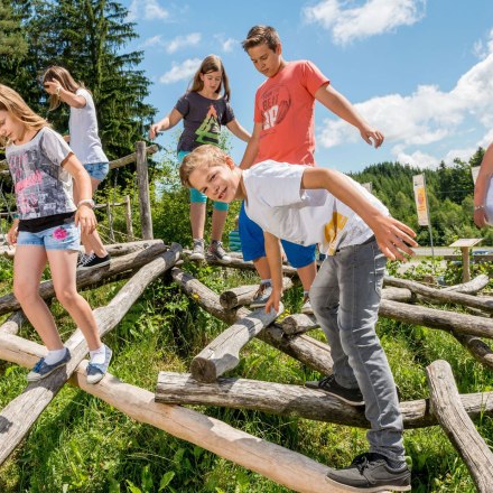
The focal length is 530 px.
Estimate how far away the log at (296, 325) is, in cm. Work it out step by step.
Edge pixels: (281, 328), (315, 318)
Physical size ≈ 24.6 cm
Size in the image = sqrt((315 - 281)^2 + (328 - 318)^2) = 35 px
Distance from the camera = focal length * physical size / size in the image = 530 * 24.6 / 35 = 372.5 cm
